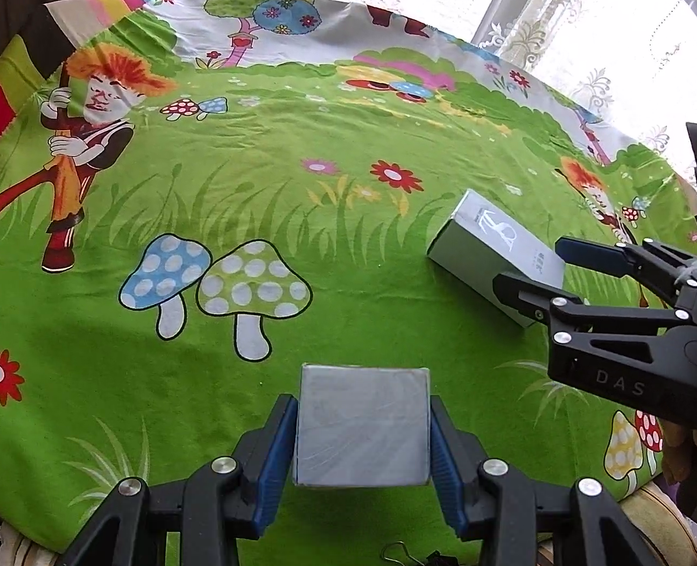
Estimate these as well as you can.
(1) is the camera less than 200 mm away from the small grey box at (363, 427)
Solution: yes
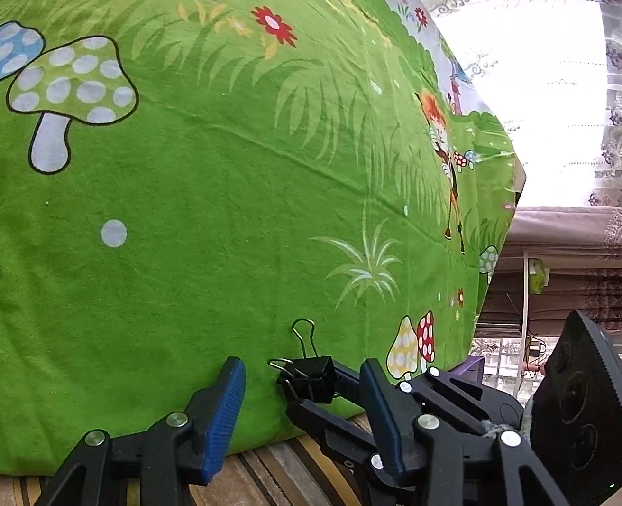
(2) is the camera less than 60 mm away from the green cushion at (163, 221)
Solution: no
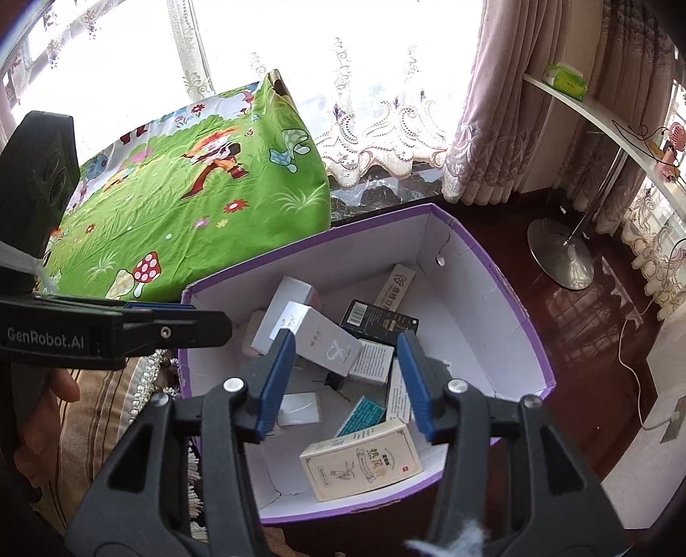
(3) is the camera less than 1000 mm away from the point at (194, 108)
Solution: yes
